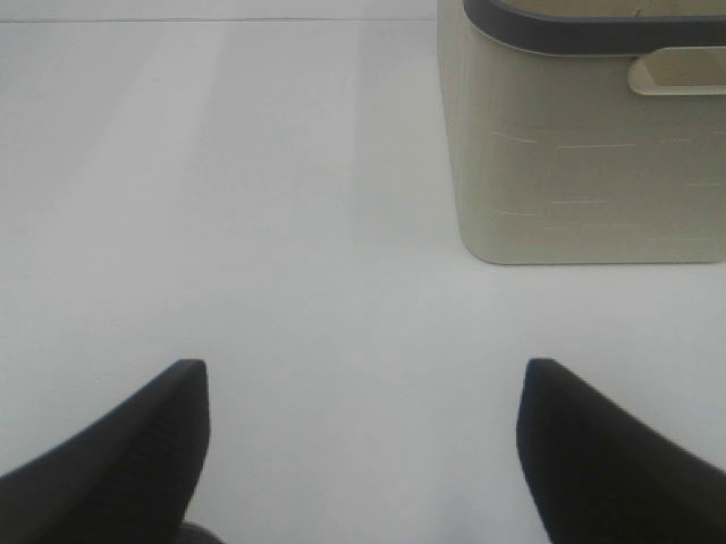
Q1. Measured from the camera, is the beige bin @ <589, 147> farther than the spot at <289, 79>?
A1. No

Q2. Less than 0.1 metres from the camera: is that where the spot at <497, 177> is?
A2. No

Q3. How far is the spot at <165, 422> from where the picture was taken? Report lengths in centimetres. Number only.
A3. 9.5

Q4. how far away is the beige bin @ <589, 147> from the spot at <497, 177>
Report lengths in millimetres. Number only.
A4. 52

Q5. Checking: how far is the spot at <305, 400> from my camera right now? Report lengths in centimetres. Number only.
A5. 33.4

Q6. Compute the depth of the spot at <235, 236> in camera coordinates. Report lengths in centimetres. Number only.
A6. 41.0

